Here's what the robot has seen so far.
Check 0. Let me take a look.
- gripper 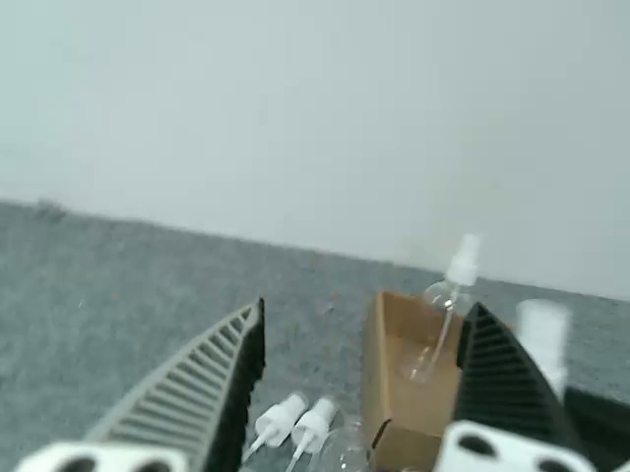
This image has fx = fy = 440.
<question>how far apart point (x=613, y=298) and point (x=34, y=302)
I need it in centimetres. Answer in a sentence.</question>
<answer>The distance of point (x=613, y=298) from point (x=34, y=302) is about 82.9 cm.</answer>
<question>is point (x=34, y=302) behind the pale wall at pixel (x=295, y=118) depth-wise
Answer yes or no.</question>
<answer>No.</answer>
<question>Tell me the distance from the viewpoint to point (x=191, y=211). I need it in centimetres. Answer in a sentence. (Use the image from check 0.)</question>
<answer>The estimated depth of point (x=191, y=211) from the camera is 65.0 cm.</answer>
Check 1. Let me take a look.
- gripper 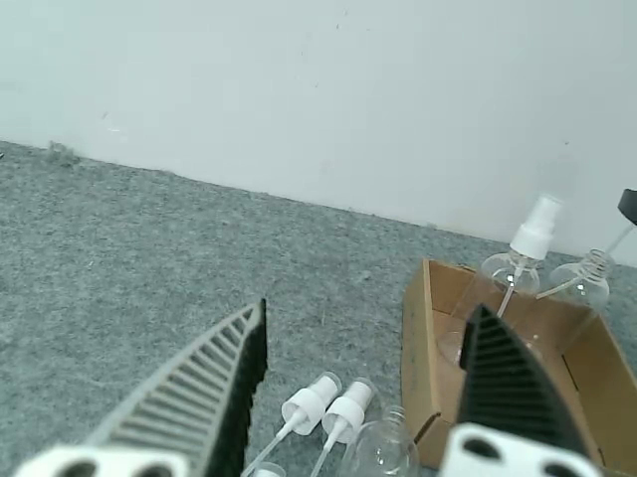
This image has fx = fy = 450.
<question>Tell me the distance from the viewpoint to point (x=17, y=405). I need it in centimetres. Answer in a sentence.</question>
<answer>The estimated depth of point (x=17, y=405) from the camera is 30.9 cm.</answer>
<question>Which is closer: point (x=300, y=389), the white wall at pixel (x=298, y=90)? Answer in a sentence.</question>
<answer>Between the white wall at pixel (x=298, y=90) and point (x=300, y=389), the nearer to the camera turns out to be point (x=300, y=389).</answer>
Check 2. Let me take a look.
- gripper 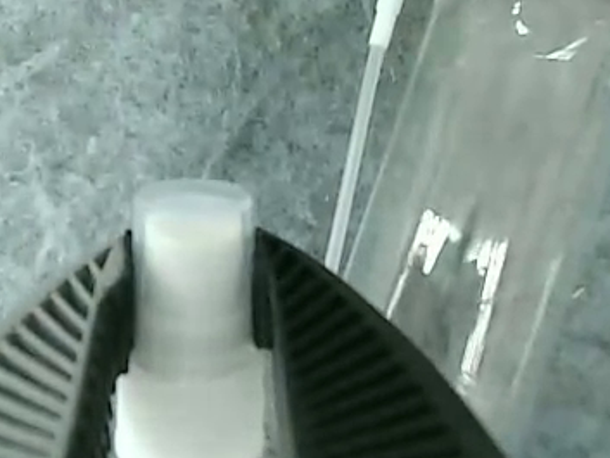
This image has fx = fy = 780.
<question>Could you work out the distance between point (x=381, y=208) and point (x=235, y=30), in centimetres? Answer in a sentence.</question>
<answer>In the real scene, point (x=381, y=208) and point (x=235, y=30) are separated by 5.5 cm, point to point.</answer>
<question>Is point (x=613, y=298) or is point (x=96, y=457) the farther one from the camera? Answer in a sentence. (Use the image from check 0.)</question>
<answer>Between point (x=613, y=298) and point (x=96, y=457), the more distant from the lens is point (x=613, y=298).</answer>
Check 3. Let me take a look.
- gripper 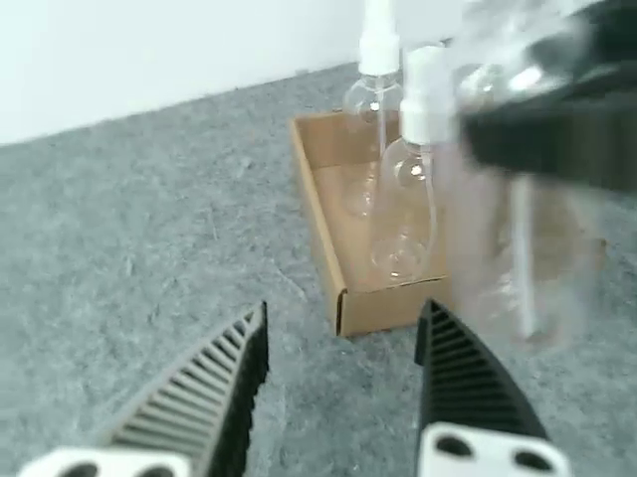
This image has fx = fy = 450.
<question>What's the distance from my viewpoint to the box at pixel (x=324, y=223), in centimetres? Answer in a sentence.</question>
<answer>The z-distance from the camera to the box at pixel (x=324, y=223) is 26.1 cm.</answer>
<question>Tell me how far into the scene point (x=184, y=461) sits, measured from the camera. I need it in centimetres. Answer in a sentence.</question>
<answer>The range from the camera to point (x=184, y=461) is 7.5 cm.</answer>
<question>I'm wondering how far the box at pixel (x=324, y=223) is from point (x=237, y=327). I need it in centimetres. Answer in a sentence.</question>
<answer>The actual distance between point (x=237, y=327) and the box at pixel (x=324, y=223) is close to 15.1 cm.</answer>
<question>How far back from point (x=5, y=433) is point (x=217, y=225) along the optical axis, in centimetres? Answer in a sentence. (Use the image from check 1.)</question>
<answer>The depth of point (x=217, y=225) exceeds that of point (x=5, y=433) by 23.4 cm.</answer>
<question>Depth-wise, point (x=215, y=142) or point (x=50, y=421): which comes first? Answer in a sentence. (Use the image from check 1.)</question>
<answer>Of point (x=50, y=421) and point (x=215, y=142), the one nearer the lens is point (x=50, y=421).</answer>
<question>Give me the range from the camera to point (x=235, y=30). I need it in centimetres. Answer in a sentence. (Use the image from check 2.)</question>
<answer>Relative to the camera, point (x=235, y=30) sits at a depth of 18.4 cm.</answer>
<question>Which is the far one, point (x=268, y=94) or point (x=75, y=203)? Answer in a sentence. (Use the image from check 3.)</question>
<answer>Of point (x=268, y=94) and point (x=75, y=203), the one sitting further away is point (x=268, y=94).</answer>
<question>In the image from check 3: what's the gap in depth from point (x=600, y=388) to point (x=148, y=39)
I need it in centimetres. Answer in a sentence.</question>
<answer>Relative to point (x=600, y=388), point (x=148, y=39) is further back by 14.2 cm.</answer>
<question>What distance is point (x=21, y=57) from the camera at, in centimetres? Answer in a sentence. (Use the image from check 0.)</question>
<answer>Point (x=21, y=57) lies at roughly 52.3 cm from the camera.</answer>
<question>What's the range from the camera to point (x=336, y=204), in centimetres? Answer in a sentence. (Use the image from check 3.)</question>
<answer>Point (x=336, y=204) has a depth from the camera of 34.4 cm.</answer>
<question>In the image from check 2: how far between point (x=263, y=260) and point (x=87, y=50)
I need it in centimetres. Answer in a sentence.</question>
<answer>From point (x=263, y=260) to point (x=87, y=50) it is 8.6 cm.</answer>
